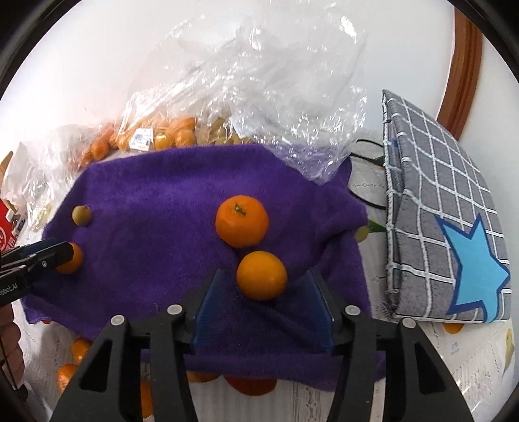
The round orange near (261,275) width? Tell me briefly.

The round orange near (261,275) has a width of 0.034 m.

